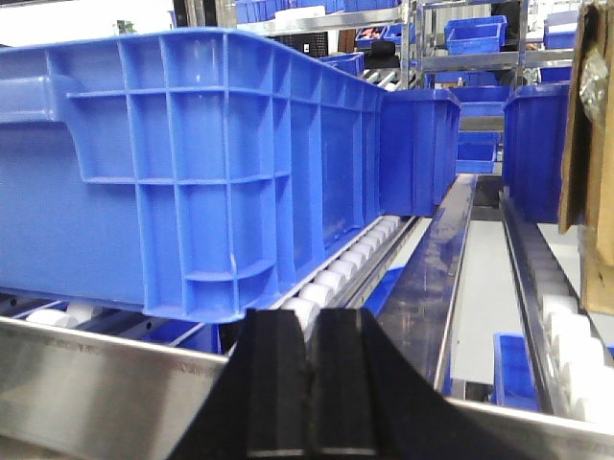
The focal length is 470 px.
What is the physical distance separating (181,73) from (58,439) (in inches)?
7.82

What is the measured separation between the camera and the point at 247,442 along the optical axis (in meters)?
0.070

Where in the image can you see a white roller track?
(345,264)

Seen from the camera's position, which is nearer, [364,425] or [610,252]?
[364,425]

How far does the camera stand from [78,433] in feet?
0.768

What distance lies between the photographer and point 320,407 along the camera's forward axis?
0.079 meters

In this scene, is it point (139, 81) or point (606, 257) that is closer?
point (139, 81)

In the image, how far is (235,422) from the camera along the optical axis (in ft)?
0.243

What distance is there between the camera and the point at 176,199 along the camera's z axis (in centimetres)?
27.2

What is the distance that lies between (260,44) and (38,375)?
0.695 ft

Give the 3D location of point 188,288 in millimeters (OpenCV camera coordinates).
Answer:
(-68, 48, 282)

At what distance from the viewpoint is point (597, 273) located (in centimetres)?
31.6

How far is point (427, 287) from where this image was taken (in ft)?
0.987

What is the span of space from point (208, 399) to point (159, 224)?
220mm

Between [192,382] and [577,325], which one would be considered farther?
[577,325]

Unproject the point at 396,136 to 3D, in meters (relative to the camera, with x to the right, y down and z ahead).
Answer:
(0.125, -0.096, 0.638)

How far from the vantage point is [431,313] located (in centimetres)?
26.3

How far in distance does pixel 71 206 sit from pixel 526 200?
541 millimetres
